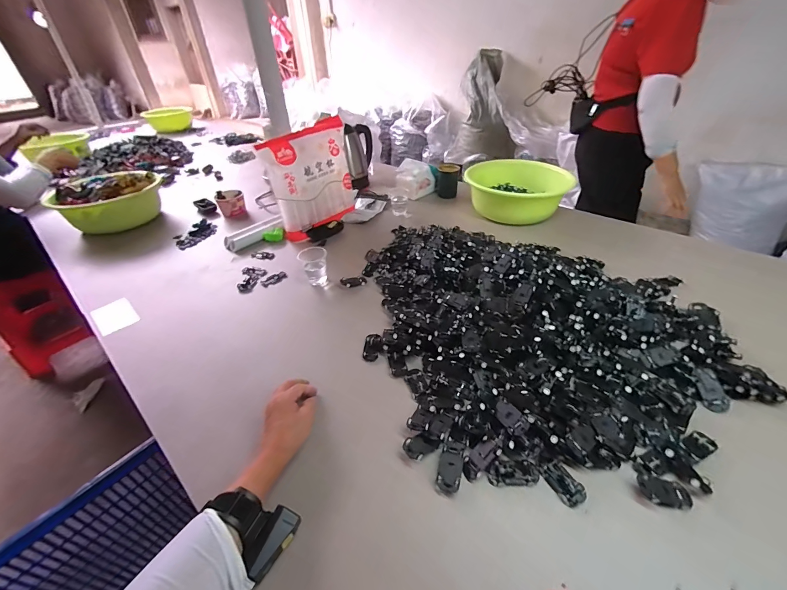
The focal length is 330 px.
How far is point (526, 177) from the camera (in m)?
1.039
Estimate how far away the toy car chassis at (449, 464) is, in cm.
45.6
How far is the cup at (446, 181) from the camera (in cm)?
121.5
